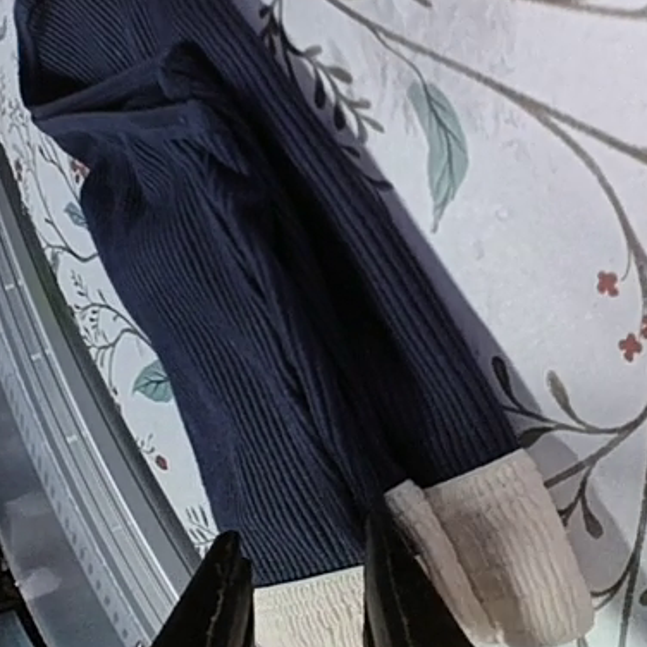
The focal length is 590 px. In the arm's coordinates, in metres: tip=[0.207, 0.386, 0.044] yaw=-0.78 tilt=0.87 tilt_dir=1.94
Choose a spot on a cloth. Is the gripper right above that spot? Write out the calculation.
Cloth: at (332, 389)
Spot straight below the gripper: (348, 528)
Error right in the picture: about -0.007 m
Error up in the picture: about 0.025 m
Picture right, in the arm's axes = (cos(yaw), sin(yaw)) = (cos(-0.78), sin(-0.78)) = (0.711, -0.703)
Picture up, in the arm's axes = (-sin(yaw), cos(yaw)) = (0.703, 0.711)
Move = error right * picture right + error up * picture up = -0.007 * (0.711, -0.703) + 0.025 * (0.703, 0.711) = (0.013, 0.023) m
Goal = tip + move = (0.207, 0.386) + (0.013, 0.023) = (0.220, 0.409) m
Distance to move = sqrt(0.013^2 + 0.023^2) = 0.026 m
Lined up (within 0.02 m)? 0.026 >= 0.02, so no
